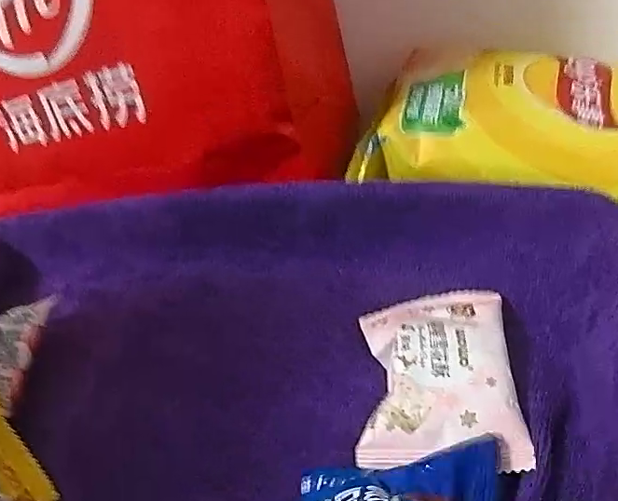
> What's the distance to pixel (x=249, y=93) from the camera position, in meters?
0.229 meters
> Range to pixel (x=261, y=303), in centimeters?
23.9 centimeters
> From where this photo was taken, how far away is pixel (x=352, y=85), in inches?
13.2 inches
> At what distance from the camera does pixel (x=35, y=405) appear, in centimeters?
22.9 centimeters
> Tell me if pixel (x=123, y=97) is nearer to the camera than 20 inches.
yes
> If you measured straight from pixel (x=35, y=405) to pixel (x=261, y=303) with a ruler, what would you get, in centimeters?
11.2 centimeters
